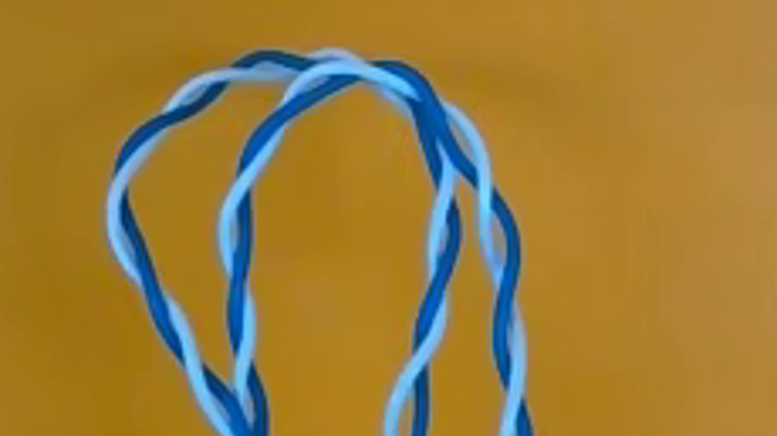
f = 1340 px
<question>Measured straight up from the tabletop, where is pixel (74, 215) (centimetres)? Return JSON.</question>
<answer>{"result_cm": 0.0}</answer>
